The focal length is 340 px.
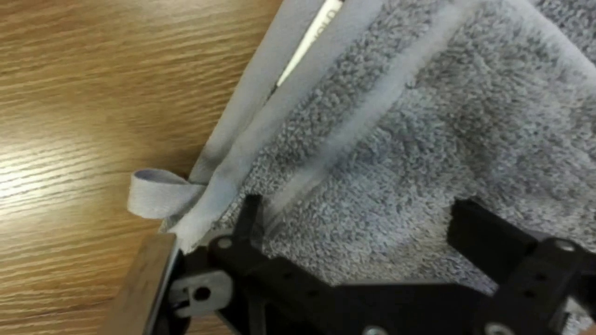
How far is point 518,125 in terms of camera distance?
0.490 ft

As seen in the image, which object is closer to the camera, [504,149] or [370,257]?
[504,149]

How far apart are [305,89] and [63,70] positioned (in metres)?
0.113

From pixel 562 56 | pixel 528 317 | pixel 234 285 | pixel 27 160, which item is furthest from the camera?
pixel 27 160

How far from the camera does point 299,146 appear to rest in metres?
0.158

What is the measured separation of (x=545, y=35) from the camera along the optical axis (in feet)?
0.460

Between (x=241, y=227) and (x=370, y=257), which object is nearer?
(x=241, y=227)

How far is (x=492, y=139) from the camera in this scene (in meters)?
0.152

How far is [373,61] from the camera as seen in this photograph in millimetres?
146

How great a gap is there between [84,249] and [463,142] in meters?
0.203

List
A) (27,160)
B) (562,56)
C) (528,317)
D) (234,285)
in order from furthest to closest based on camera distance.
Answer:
1. (27,160)
2. (562,56)
3. (234,285)
4. (528,317)

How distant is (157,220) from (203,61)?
8.6 cm

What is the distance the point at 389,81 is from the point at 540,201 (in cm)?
9.2

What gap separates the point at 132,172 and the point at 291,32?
0.104m

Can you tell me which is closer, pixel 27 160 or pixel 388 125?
pixel 388 125

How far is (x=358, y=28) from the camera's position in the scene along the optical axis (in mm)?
142

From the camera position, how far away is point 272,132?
0.510 feet

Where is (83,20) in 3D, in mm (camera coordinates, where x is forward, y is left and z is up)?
(151, 96, 66)

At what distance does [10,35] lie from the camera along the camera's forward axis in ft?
0.509

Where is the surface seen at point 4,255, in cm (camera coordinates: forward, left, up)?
(19.4, 16.7, -4.9)

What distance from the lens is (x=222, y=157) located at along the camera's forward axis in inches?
6.37

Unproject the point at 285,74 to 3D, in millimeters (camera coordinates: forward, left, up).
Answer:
(151, 6, 42)

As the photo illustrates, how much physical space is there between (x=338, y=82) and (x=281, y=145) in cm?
3.8
